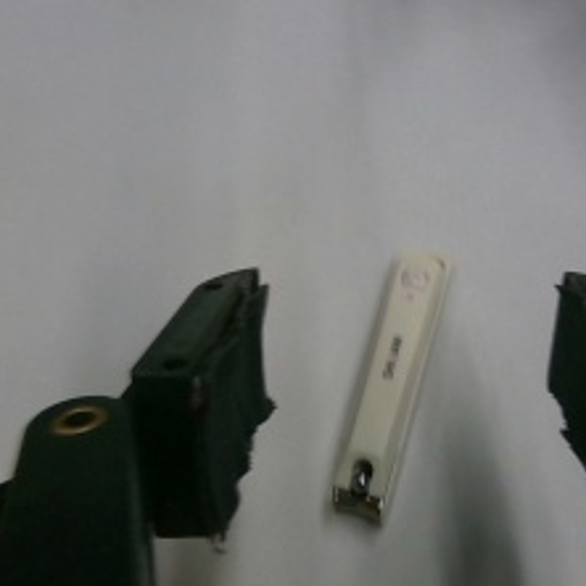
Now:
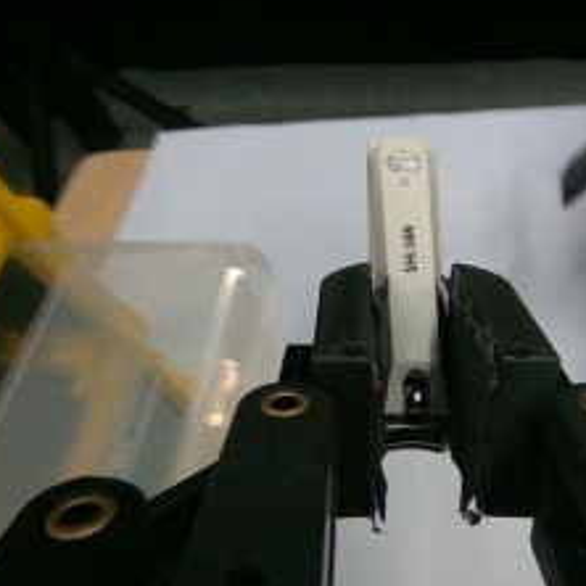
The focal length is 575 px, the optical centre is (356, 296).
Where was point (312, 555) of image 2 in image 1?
on the gripper
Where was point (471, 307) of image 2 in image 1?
on the gripper
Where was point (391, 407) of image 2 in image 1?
on the gripper
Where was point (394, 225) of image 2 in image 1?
moved
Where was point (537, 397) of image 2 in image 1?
on the gripper
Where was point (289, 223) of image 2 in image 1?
out of view
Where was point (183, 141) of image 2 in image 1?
out of view
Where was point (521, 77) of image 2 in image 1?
out of view
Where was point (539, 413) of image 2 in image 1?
on the gripper
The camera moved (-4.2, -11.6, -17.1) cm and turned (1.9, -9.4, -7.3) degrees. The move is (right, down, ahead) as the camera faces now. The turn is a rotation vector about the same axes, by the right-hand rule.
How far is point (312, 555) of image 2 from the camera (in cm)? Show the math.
Match in image 1: it moves with the camera, so can't triangulate
Depth by eye ≈ 4.9 cm
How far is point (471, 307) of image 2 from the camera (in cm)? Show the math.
Match in image 1: it moves with the camera, so can't triangulate
Depth by eye ≈ 8.6 cm
